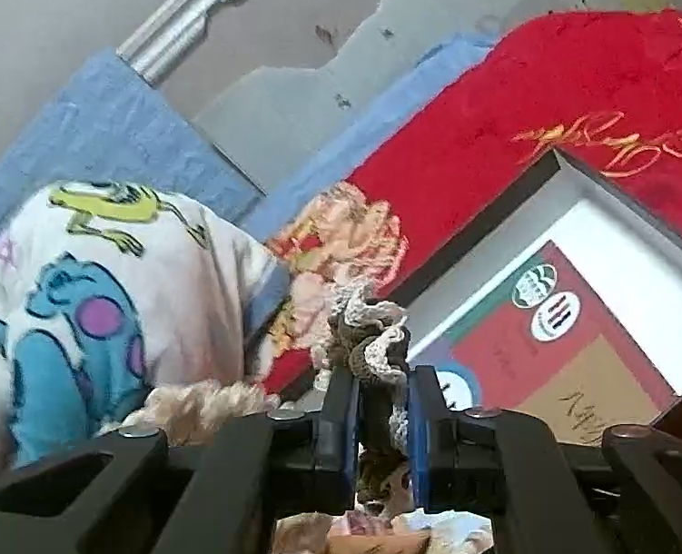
> Camera-to-point at column 596, row 212 range (inches)? A rough figure will do. Just the number.
15
> I'm checking: the cartoon-print blanket at column 53, row 329 further than 45 inches from the camera? (yes/no)
No.
> What's the z-distance of the point at column 546, row 467 from the camera (inches)? A rough figure will do. Just the number.
3
> Distance from the point at column 473, row 29 to the cartoon-print blanket at column 53, row 329 (inches)? A rough figure will do. Just the number.
41
